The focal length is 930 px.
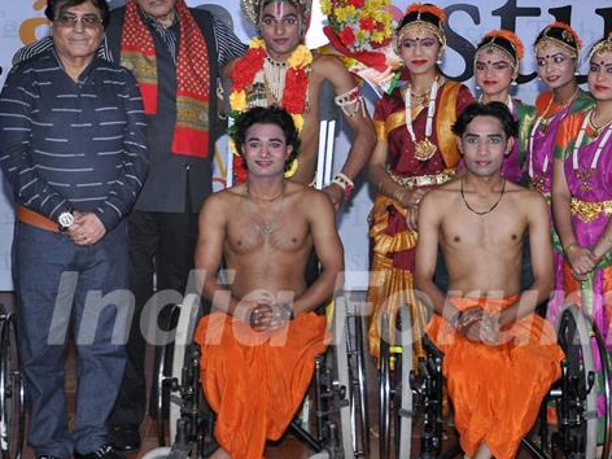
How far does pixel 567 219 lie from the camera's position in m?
3.62

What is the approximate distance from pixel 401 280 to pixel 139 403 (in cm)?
125

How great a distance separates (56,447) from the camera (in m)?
3.63

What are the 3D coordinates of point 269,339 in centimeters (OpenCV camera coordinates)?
(-13, 39, 329)

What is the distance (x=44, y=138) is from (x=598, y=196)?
211 centimetres

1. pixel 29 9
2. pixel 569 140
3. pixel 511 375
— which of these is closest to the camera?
pixel 511 375

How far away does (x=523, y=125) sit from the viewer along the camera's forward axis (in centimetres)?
403

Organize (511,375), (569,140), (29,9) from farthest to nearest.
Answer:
(29,9) → (569,140) → (511,375)

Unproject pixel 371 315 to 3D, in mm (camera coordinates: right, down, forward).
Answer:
(292, 384, 4129)

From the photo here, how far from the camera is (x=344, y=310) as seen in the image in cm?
319

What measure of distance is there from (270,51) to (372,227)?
884 millimetres

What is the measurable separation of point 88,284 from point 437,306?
1313mm

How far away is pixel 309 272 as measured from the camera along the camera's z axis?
389 centimetres

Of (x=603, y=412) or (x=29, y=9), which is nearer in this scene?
(x=603, y=412)

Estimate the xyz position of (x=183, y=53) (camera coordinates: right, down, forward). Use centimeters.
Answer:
(-52, -74, 393)

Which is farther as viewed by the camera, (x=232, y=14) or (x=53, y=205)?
(x=232, y=14)

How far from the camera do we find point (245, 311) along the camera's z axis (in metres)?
3.44

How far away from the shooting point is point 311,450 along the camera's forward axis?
350 cm

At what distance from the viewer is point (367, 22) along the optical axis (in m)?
4.05

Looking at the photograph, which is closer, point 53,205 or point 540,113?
point 53,205

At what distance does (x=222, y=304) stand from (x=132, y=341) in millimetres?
696

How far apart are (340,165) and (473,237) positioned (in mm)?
2734

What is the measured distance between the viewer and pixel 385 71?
13.6ft
